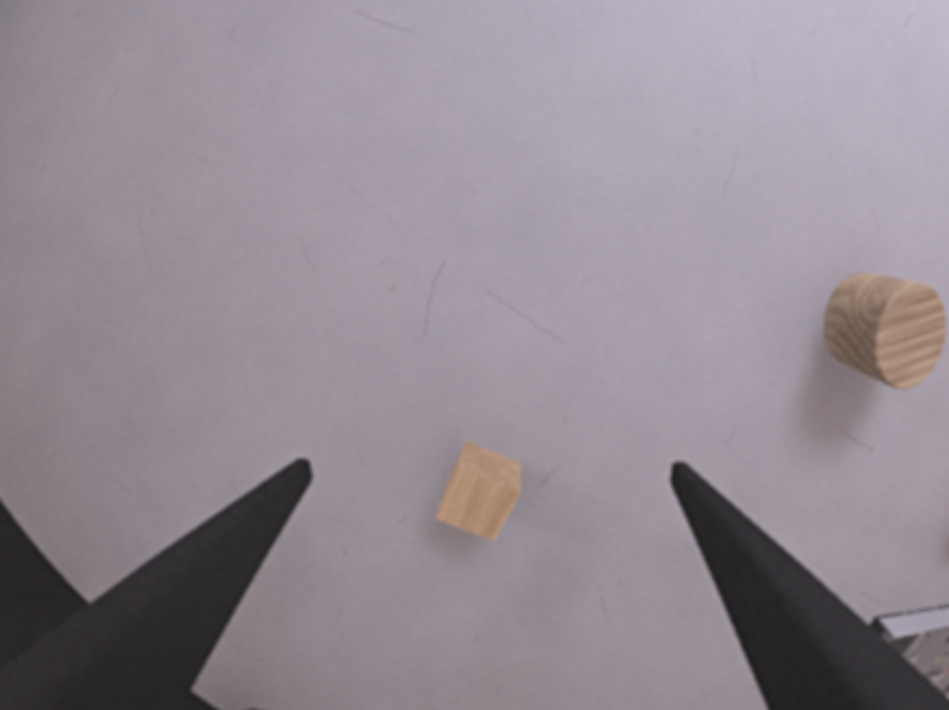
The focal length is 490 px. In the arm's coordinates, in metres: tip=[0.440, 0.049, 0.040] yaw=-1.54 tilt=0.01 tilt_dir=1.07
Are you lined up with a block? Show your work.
Block: pixel (481, 491)
Going straight down, the gripper lands at: (497, 412)
Error right in the picture ≈ -0.005 m
Error up in the picture ≈ -0.021 m
Picture right, in the arm's axes = (cos(yaw), sin(yaw)) = (cos(-1.54), sin(-1.54)) = (0.031, -1.000)
Picture up, in the arm's axes = (-sin(yaw), cos(yaw)) = (1.000, 0.031)
Move = error right × picture right + error up × picture up = -0.005 × (0.031, -1.000) + (-0.021) × (1.000, 0.031) = (-0.021, 0.004) m
New position = tip + move = (0.440, 0.049) + (-0.021, 0.004) = (0.419, 0.053) m
Length of the move = √((-0.021)² + 0.004²) = 0.021 m
Lined up (within 0.02 m)? 0.021 ≥ 0.02, so no
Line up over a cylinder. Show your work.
Cylinder: pixel (886, 327)
Going straight down, the gripper lands at: (497, 412)
Error right in the picture ≈ 0.135 m
Error up in the picture ≈ 0.039 m
Picture right, in the arm's axes = (cos(yaw), sin(yaw)) = (cos(-1.54), sin(-1.54)) = (0.031, -1.000)
Picture up, in the arm's axes = (-sin(yaw), cos(yaw)) = (1.000, 0.031)
Move = error right × picture right + error up × picture up = 0.135 × (0.031, -1.000) + 0.039 × (1.000, 0.031) = (0.043, -0.134) m
New position = tip + move = (0.440, 0.049) + (0.043, -0.134) = (0.483, -0.085) m
Length of the move = √(0.043² + (-0.134)²) = 0.141 m
Lined up before the move (within 0.02 m)? 0.141 ≥ 0.02, so no
